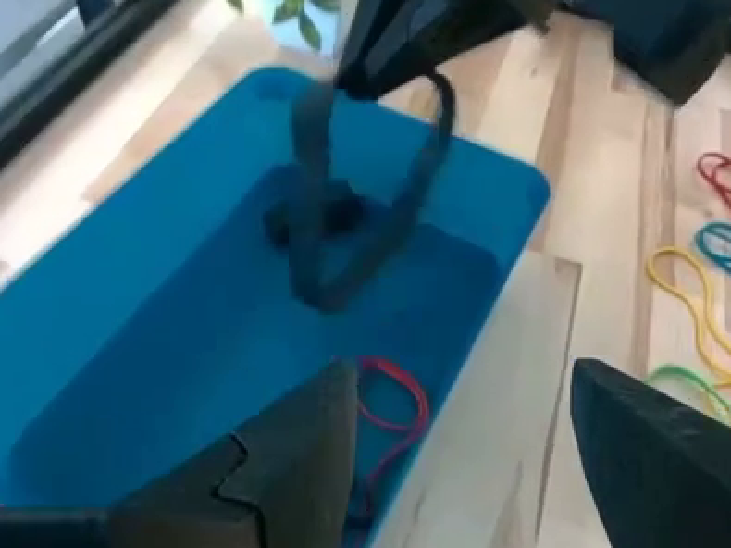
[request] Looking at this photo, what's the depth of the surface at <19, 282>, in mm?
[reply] 263 millimetres
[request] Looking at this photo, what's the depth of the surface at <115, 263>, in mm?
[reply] 308 millimetres
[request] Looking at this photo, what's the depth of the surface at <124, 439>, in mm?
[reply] 289 millimetres
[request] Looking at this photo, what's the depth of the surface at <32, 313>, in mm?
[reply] 275 millimetres
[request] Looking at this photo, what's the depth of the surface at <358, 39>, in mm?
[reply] 226 millimetres
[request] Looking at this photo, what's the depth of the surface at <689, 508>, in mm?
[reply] 66 millimetres
